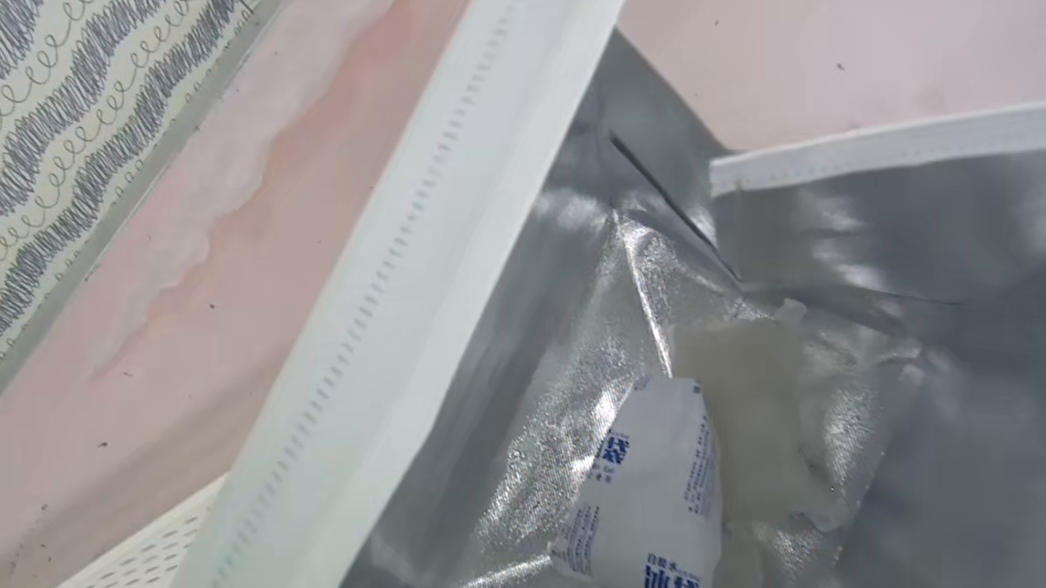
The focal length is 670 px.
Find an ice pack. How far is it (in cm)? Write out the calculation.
Position in the image: (664, 499)
Opposite edges: (591, 462), (721, 511)
Span in pixels = √((721 - 591)² + (511 - 462)²) = 139 px
Real span ≈ 6.1 cm
Depth = focal length × real span / span in pixels = 670 × 6.1 / 139 = 29.4 cm
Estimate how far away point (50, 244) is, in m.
0.518
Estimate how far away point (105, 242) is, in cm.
53.2
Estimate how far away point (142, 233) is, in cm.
50.5
